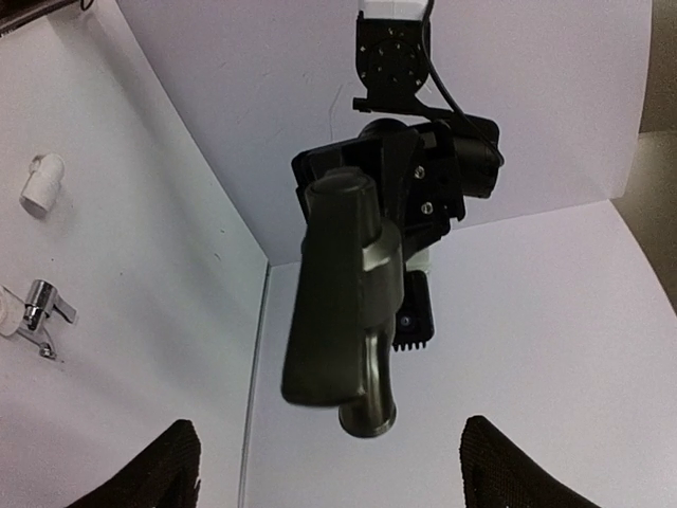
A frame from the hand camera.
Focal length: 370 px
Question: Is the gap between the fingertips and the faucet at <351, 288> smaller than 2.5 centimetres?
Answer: no

